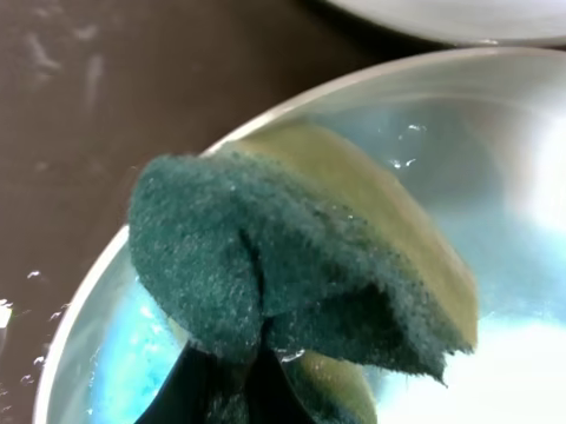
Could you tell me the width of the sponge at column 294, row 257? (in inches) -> The sponge at column 294, row 257: about 2.0 in.
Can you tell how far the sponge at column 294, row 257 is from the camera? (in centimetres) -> 8.4 cm or so.
